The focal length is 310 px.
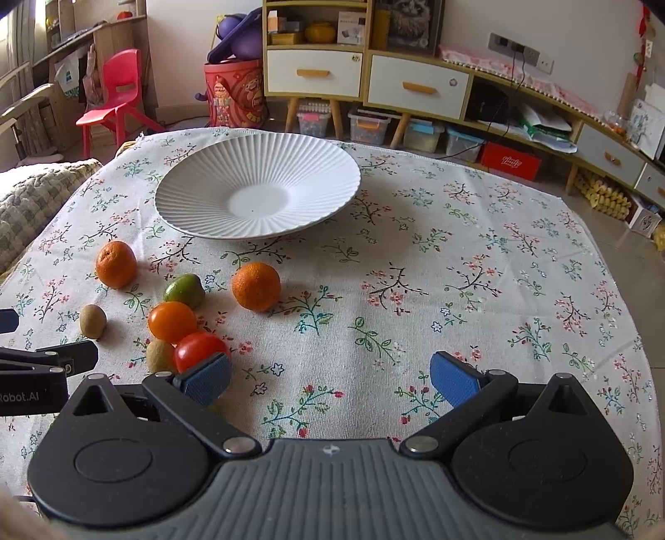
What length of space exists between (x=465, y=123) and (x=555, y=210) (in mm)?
790

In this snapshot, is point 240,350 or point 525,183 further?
point 525,183

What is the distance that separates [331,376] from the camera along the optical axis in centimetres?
19.6

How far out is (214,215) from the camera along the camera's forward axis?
11.05 inches

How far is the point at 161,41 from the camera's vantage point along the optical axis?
3.429ft

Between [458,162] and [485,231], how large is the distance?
0.979 metres

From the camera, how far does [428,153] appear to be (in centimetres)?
115.6

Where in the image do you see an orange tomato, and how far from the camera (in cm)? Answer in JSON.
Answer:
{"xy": [172, 321], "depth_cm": 19.3}

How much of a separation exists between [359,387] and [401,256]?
0.447 feet

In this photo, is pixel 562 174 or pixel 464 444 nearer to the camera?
pixel 464 444

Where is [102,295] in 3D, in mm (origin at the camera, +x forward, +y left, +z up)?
(226, 207, -12)

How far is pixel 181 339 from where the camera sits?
0.630 feet

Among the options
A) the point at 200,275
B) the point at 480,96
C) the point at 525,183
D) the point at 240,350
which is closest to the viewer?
the point at 240,350

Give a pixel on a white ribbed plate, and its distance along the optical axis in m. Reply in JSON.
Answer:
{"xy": [258, 191], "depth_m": 0.326}

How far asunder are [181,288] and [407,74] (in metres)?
1.072

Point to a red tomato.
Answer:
(199, 351)

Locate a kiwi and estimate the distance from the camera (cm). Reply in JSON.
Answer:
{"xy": [92, 320], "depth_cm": 18.8}

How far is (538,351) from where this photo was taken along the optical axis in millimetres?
216

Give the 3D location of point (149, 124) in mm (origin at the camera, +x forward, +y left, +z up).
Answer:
(1091, 815, 715)

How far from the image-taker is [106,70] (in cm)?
90.8

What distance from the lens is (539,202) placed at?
1.280 ft
